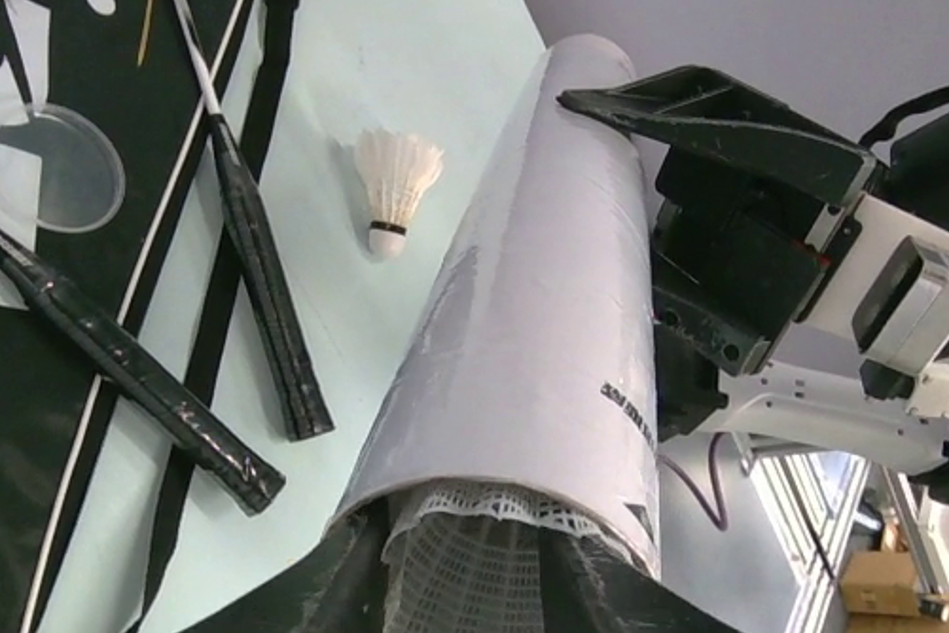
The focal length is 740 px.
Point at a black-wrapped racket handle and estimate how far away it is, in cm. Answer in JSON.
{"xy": [196, 431], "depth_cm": 40.1}
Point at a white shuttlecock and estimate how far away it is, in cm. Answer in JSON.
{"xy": [398, 165], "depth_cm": 52.2}
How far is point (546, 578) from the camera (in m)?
0.131
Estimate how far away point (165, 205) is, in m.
0.432
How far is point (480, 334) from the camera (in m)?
0.169
